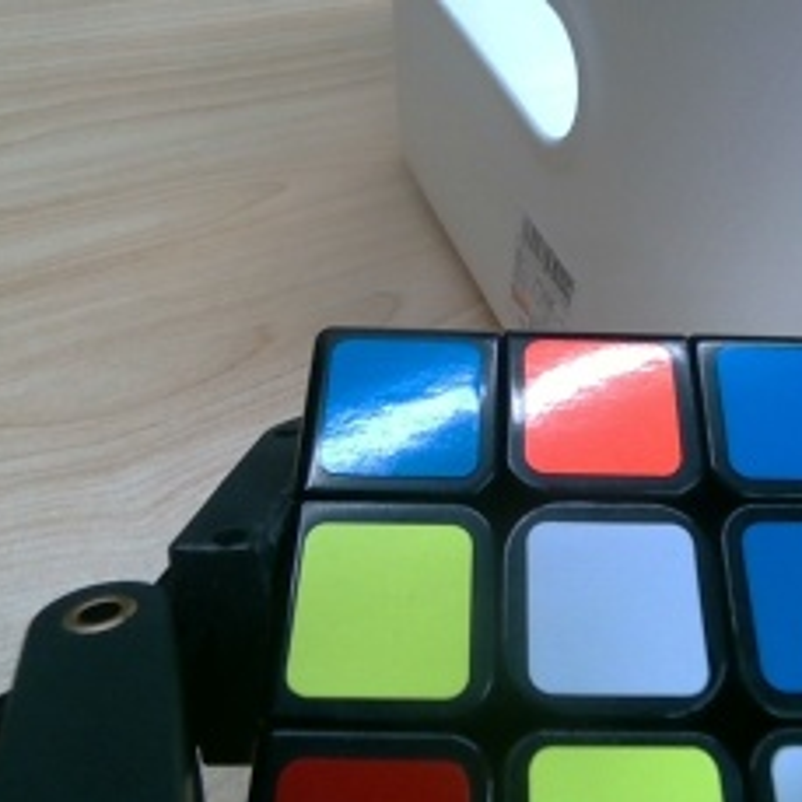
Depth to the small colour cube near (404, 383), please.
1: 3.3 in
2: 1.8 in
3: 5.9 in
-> 1
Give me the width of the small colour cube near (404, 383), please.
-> 0.8 in
